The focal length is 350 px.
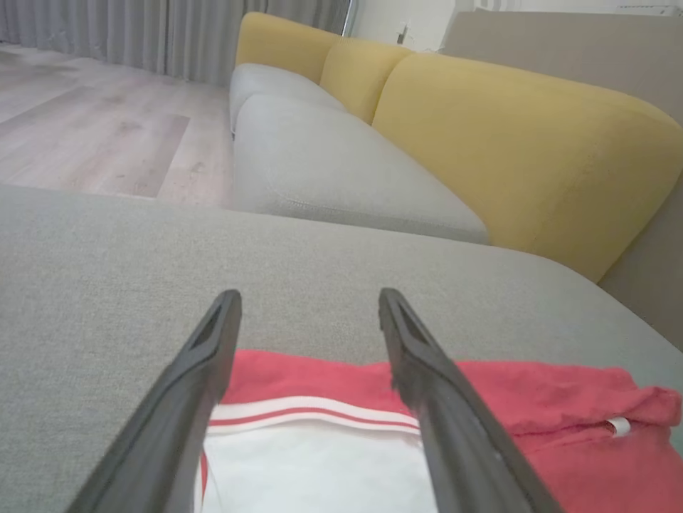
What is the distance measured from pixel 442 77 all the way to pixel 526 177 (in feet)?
1.886

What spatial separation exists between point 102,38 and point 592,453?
406.4 cm

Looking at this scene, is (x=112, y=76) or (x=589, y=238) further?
(x=112, y=76)

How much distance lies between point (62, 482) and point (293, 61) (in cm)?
292.6

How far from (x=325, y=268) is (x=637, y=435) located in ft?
1.074

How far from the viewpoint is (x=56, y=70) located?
2292 mm

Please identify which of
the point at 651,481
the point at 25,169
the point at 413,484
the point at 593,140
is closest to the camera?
the point at 413,484

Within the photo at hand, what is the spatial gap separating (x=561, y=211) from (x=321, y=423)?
77.0cm

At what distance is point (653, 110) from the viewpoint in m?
0.751

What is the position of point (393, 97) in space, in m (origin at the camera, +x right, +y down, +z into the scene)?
(0.220, -0.676, 1.533)

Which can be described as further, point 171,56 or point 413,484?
point 171,56

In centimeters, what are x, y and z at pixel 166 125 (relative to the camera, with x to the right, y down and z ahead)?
(-98.1, -73.8, 188.9)

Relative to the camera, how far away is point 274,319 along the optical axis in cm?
29.9

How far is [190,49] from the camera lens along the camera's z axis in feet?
10.235

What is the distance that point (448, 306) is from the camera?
1.318 feet

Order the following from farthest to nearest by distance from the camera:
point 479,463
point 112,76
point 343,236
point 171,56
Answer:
point 171,56 → point 112,76 → point 343,236 → point 479,463

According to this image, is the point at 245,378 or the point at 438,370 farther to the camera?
the point at 245,378

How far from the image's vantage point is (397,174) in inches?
35.17

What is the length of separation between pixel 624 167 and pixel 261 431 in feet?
2.853

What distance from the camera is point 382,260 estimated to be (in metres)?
0.448

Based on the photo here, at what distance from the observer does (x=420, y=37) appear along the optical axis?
6.593 feet

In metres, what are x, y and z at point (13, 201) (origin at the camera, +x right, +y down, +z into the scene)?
(-0.361, -0.061, 0.343)

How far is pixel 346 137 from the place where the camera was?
111.0cm
